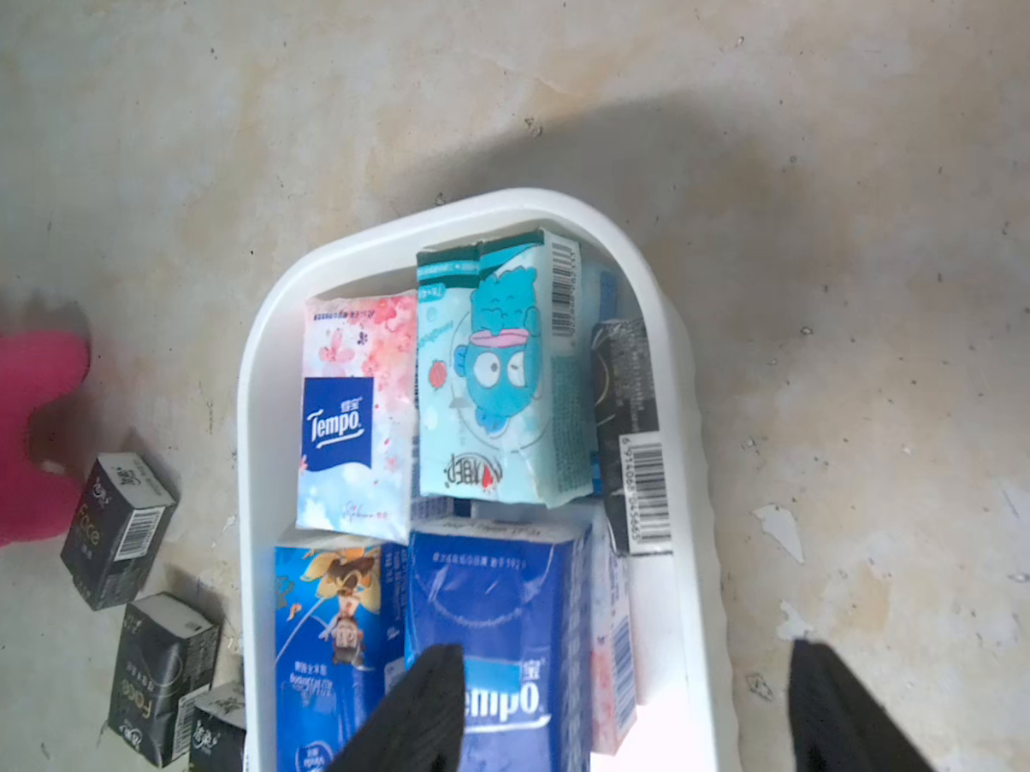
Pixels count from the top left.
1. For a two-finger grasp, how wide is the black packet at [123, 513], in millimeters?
My estimate is 47 mm.
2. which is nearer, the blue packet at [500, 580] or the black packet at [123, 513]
Should be the blue packet.
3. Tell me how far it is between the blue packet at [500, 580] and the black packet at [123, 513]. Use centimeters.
Around 25.9 cm, point to point.
